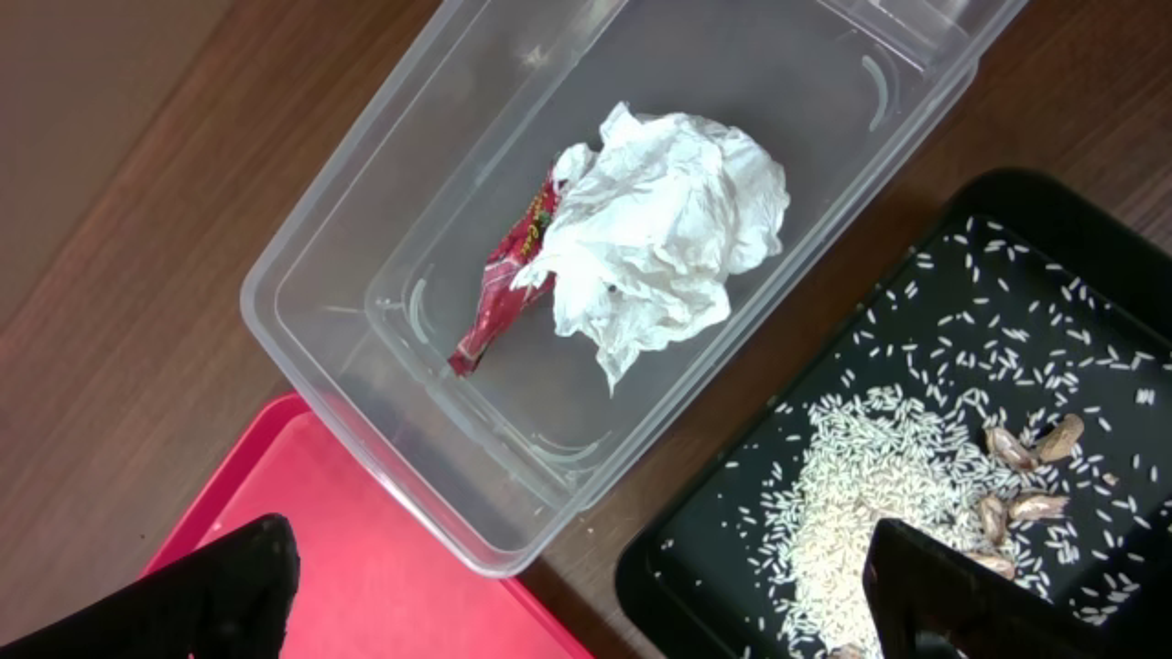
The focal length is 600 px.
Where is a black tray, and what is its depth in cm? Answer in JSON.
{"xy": [1099, 374], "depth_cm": 27.2}
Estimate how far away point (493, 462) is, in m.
0.343
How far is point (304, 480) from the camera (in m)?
0.375
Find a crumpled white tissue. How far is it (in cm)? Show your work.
Location: (661, 238)
Edges: (553, 320), (752, 138)
Span in the image = √((752 - 553)² + (320 - 138)²) = 270 px
Actual span ≈ 13.3 cm
Distance = focal length · actual span / span in the image = 600 · 13.3 / 270 = 29.6 cm
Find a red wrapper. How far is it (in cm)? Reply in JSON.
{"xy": [499, 301], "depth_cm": 33.0}
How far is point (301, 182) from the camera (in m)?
0.396
